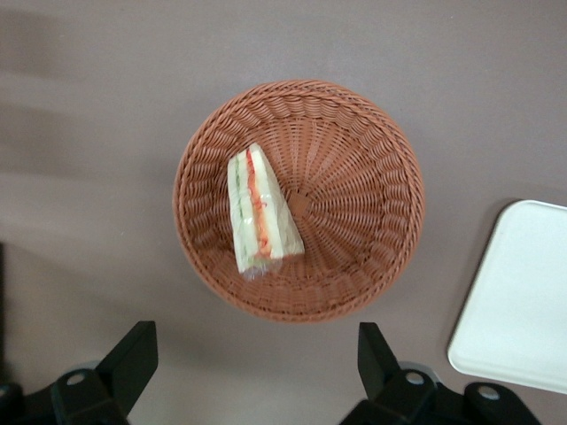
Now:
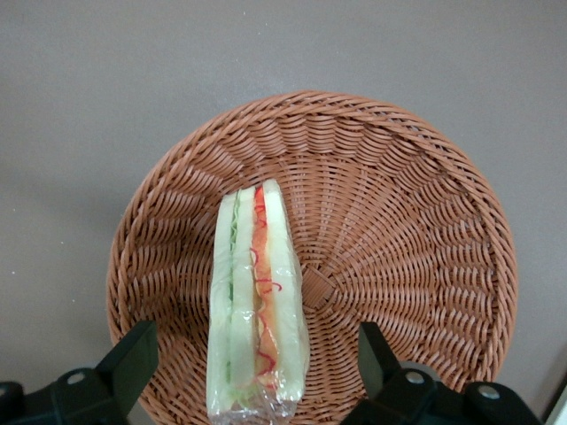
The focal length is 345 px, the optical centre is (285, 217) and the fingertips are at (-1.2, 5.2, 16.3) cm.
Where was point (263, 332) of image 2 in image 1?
[259, 228]
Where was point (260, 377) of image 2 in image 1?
[260, 250]
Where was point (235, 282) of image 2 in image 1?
[242, 206]
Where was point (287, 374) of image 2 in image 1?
[274, 246]
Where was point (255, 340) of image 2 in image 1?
[256, 233]
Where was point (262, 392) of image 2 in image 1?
[263, 256]
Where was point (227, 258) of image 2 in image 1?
[236, 195]
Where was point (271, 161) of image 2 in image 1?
[253, 130]
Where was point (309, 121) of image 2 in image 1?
[266, 102]
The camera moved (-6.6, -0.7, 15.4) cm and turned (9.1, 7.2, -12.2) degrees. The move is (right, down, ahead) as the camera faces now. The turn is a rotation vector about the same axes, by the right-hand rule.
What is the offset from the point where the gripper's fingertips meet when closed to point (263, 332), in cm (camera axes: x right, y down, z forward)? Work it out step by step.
Same point in image 1: (259, 228)
Lens distortion: small
Corrected for the turn = (259, 228) rotated by (-9.1, -7.2, 12.2) degrees = (206, 273)
Disparity in y = 273 - 332 = -59 px
Pixels from centre = 273 - 217 = 56 px
Depth = (focal length * move down - pixels from centre * move ahead) / disparity = (345 * (-0.7) - 56 * 15.4) / (-59) = (-241.5 - 862.4) / (-59) = -1103.9 / (-59) = 18.7 cm
Right of the camera = (x - centre x) * depth / focal length = (263 - 285) * 18.7 / 345 = -1.2 cm
Down from the camera = (y - centre y) * depth / focal length = (332 - 217) * 18.7 / 345 = 6.2 cm
From the fingertips = (right, down, depth) - fingertips = (-1.2, 6.2, 18.7) - (-1.2, 5.2, 16.3) = (0.0, 1.0, 2.4) cm
Between the fingers? no
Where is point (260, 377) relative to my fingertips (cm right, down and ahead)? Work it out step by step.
Same point in image 1: (260, 250)
Lens distortion: small
Corrected for the turn = (260, 250) rotated by (-9.1, -7.2, 12.2) degrees = (202, 296)
Disparity in y = 296 - 377 = -81 px
Pixels from centre = 296 - 217 = 79 px
Depth = (focal length * move down - pixels from centre * move ahead) / disparity = (345 * (-0.7) - 79 * 15.4) / (-81) = (-241.5 - 1216.6) / (-81) = -1458.1 / (-81) = 18.0 cm
Right of the camera = (x - centre x) * depth / focal length = (260 - 285) * 18.0 / 345 = -1.3 cm
Down from the camera = (y - centre y) * depth / focal length = (377 - 217) * 18.0 / 345 = 8.3 cm
From the fingertips = (right, down, depth) - fingertips = (-1.3, 8.3, 18.0) - (-1.2, 5.2, 16.3) = (-0.1, 3.1, 1.7) cm
Between the fingers? no
